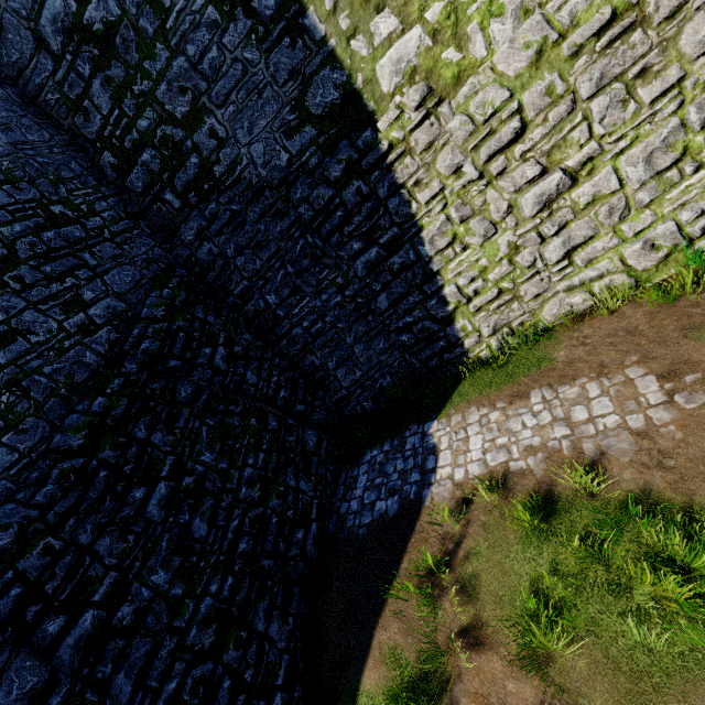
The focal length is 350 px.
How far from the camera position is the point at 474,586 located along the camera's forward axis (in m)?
4.91

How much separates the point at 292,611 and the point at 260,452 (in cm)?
292

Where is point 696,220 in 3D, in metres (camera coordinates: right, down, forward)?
(6.13, -2.35, 6.28)

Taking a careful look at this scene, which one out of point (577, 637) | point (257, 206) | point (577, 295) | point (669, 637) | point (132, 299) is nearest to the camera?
point (669, 637)

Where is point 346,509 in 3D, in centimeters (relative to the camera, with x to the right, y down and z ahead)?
(-13, 339, 760)

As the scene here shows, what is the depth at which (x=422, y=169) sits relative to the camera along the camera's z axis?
7207 millimetres

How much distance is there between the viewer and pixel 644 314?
20.6ft

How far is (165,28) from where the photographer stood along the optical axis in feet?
22.7

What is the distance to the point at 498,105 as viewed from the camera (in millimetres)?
6355

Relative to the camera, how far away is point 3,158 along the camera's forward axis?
7027 millimetres

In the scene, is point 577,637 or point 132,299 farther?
point 132,299

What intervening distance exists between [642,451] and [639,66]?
607 cm

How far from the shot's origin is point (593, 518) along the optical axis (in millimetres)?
4555

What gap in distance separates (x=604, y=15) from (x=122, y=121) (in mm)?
9532

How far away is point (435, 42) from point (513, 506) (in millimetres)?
7989

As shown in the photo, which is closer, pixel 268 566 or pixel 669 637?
pixel 669 637

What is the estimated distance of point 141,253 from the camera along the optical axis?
858 cm

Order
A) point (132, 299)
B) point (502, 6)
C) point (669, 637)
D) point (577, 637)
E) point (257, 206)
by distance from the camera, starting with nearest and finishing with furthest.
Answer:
point (669, 637) → point (577, 637) → point (502, 6) → point (132, 299) → point (257, 206)

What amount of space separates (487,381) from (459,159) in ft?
15.0

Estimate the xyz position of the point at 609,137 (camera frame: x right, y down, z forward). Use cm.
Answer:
(453, -379, 620)

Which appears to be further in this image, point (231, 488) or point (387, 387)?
point (387, 387)

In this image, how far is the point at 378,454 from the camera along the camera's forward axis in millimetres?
8281

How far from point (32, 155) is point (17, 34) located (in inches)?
99.7
